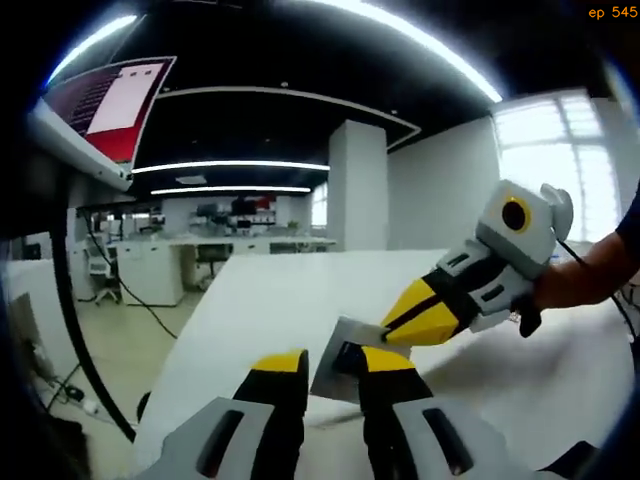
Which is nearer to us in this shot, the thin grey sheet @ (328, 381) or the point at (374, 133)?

The thin grey sheet @ (328, 381)

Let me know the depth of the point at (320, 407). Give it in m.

0.11 m

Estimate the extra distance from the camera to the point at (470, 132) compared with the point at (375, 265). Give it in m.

1.46 m

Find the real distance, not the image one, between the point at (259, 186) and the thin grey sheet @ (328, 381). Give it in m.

5.54 m

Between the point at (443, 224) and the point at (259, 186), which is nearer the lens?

The point at (443, 224)

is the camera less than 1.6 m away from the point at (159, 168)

No

